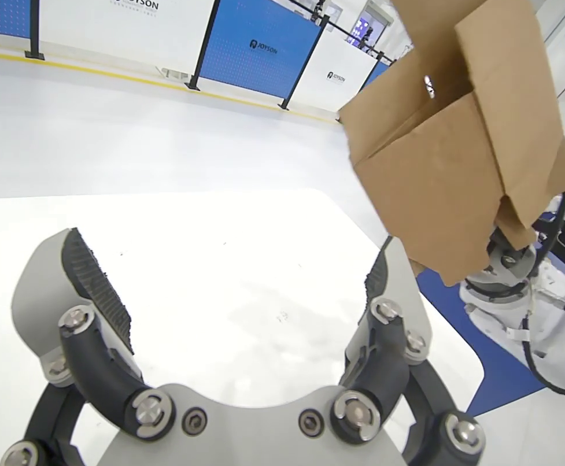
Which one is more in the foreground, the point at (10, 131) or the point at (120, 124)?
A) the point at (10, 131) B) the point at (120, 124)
A

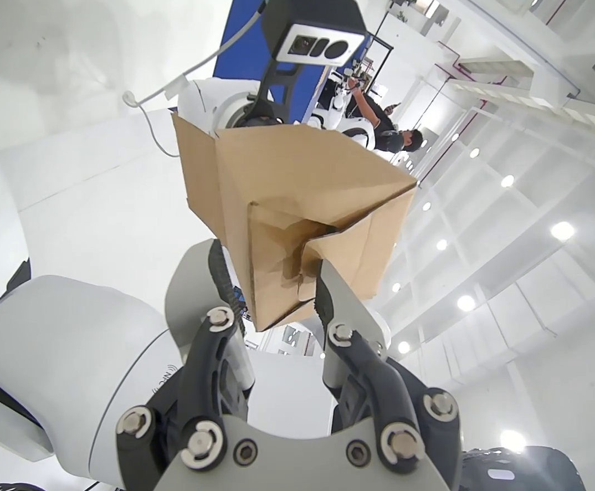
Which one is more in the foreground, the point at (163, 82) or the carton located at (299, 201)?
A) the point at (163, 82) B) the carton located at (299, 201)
B

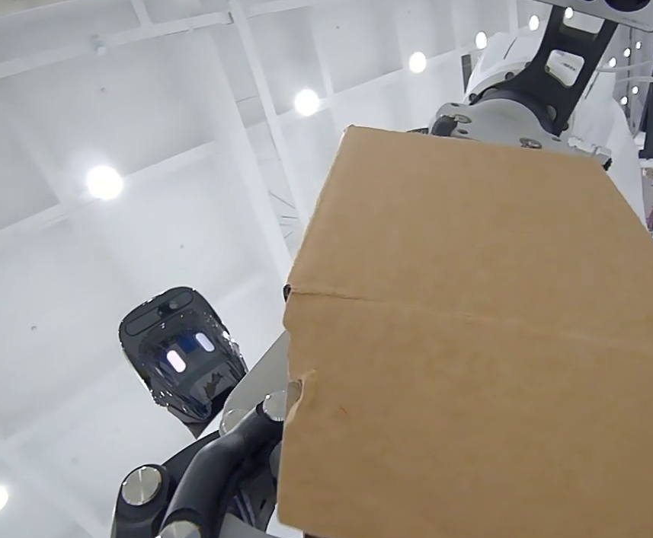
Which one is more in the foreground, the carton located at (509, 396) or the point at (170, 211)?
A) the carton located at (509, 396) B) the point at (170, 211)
A

